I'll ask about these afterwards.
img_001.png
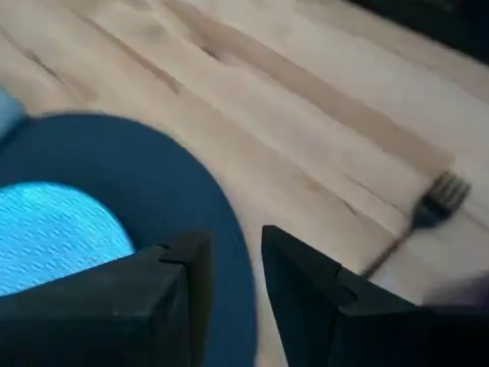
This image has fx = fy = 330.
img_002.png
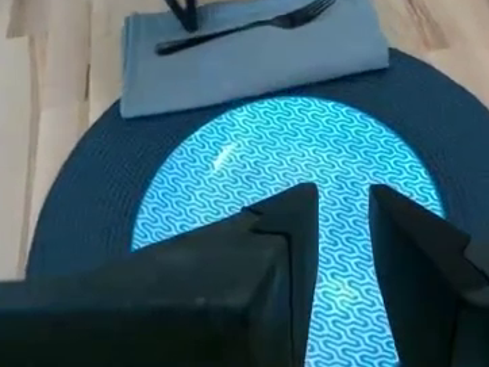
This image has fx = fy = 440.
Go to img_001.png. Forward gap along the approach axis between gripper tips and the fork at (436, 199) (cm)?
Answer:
about 13.5 cm
